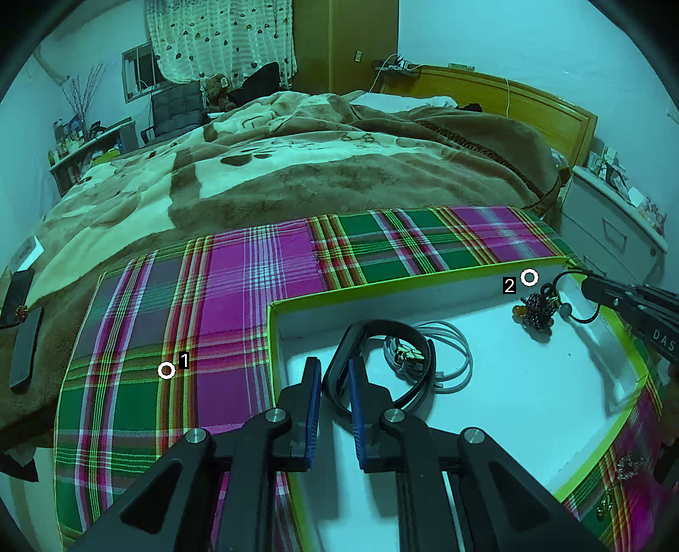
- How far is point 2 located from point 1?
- 28.9 cm
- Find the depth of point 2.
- 18.0 cm
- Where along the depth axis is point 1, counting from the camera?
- 14.1 cm
